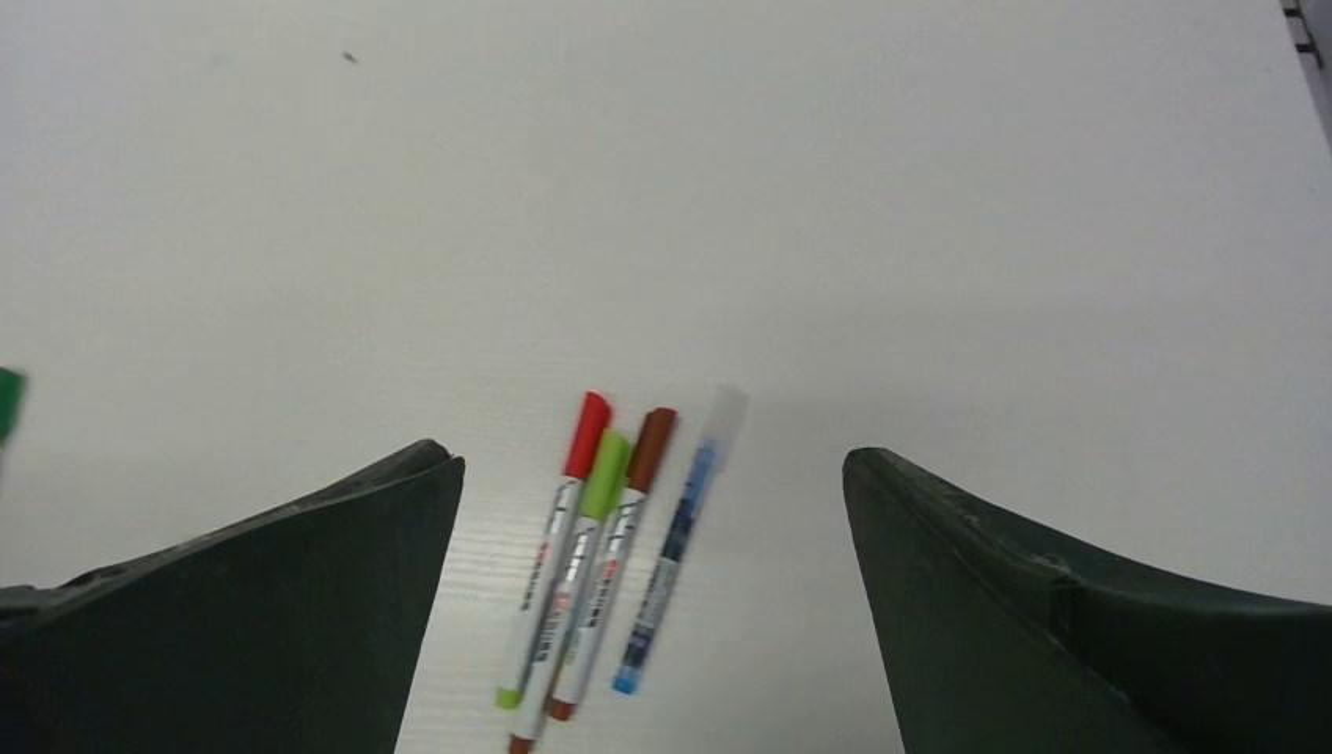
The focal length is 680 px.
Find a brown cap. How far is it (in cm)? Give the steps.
Position in the image: (658, 423)
Endpoints: (634, 489), (664, 409)
Apparent size = √((664 − 634)² + (489 − 409)²) = 85 px
True size ≈ 4.0 cm
Distance from the camera = focal length × true size / apparent size = 680 × 4.0 / 85 = 32.0 cm
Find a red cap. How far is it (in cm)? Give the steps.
Position in the image: (594, 420)
Endpoints: (577, 479), (601, 396)
Apparent size = √((601 − 577)² + (479 − 396)²) = 86 px
True size ≈ 4.1 cm
Distance from the camera = focal length × true size / apparent size = 680 × 4.1 / 86 = 32.4 cm
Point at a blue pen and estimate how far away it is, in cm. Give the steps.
Position in the image: (728, 401)
Endpoints: (626, 694), (735, 389)
Apparent size = √((735 − 626)² + (694 − 389)²) = 324 px
True size ≈ 14.5 cm
Distance from the camera = focal length × true size / apparent size = 680 × 14.5 / 324 = 30.4 cm
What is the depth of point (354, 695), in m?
0.100
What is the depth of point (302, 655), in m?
0.085
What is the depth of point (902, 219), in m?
0.368
